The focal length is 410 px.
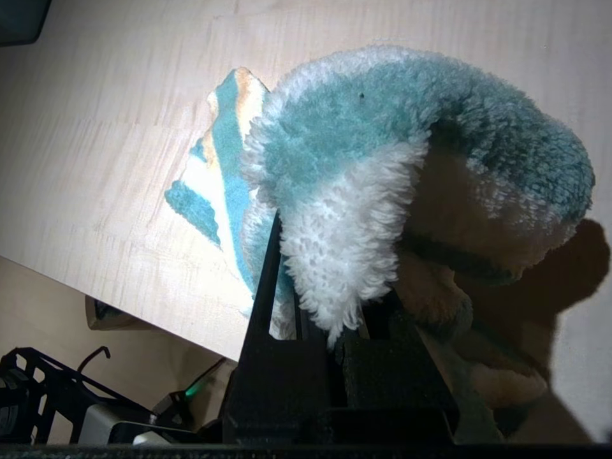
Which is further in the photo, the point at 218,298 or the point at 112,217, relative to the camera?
the point at 112,217

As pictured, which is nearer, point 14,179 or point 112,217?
point 112,217

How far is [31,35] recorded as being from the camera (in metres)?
0.598

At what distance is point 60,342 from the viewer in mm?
1673

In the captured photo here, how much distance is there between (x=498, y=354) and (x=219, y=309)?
222 mm

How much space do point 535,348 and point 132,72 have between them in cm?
49.6

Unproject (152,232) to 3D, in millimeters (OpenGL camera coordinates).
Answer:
(-160, -3, -417)

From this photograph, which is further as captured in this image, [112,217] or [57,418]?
[57,418]

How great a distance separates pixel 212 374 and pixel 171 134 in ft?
3.659

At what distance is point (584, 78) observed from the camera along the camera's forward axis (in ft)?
0.902

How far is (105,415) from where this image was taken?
0.503 m

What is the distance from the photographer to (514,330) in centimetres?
26.3

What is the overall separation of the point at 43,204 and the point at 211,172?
0.296 metres

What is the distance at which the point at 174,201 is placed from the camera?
39.2cm

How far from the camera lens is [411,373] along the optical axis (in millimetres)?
74

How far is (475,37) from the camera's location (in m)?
0.314

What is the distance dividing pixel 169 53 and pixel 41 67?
269mm

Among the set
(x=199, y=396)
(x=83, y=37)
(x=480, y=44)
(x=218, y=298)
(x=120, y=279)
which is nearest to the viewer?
(x=480, y=44)

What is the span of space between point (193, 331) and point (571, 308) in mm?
289

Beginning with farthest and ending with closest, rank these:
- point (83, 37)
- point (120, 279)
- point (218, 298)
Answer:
point (83, 37), point (120, 279), point (218, 298)

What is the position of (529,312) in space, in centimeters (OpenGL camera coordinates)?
(13.9, -5.2, -26.2)

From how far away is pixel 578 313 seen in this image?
251 millimetres

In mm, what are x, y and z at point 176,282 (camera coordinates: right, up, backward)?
(-125, -51, -389)
